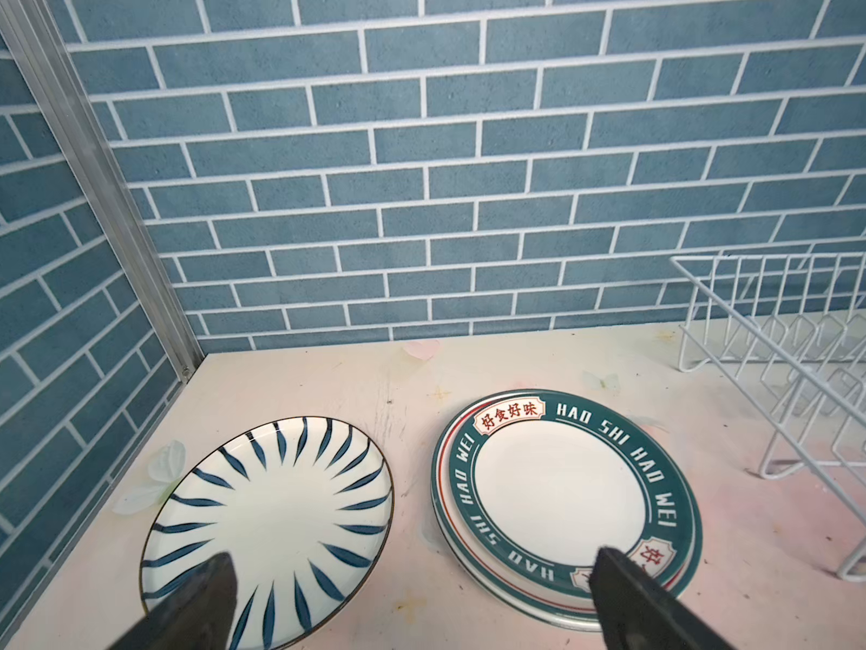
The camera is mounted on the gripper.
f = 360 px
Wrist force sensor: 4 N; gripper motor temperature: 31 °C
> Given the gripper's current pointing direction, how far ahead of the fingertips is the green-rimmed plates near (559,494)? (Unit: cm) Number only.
16
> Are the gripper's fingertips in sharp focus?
No, the dark fingertips at the bottom look blurry.
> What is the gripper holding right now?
Nothing
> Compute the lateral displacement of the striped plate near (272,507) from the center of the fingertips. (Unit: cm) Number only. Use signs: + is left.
12
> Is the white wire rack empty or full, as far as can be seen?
Empty
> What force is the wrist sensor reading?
The wrist force sensor reads 4 N.
